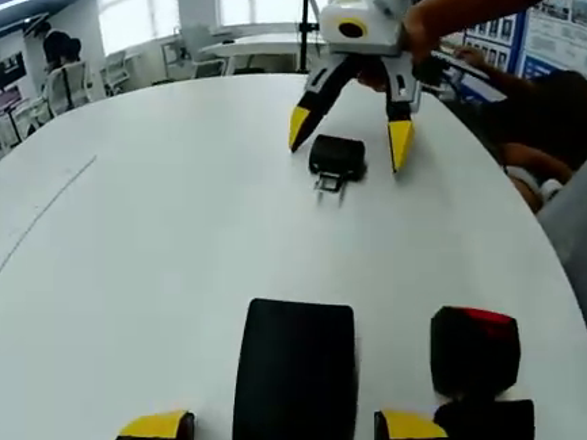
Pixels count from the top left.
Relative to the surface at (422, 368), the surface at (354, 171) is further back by 12.7 cm.
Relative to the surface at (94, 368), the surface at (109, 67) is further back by 255.4 cm.
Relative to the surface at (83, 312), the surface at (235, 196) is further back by 8.8 cm.
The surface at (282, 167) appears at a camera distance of 27.1 cm.
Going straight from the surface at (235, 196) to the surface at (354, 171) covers 10.7 cm.
